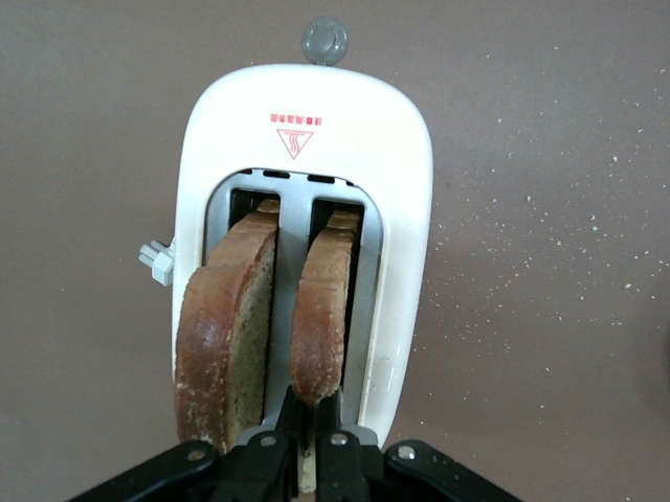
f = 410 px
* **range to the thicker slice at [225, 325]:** 13.3 cm
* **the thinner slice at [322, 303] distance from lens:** 13.7 cm
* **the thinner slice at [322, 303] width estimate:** 1.8 cm
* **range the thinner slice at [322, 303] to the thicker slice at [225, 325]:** 3.3 cm
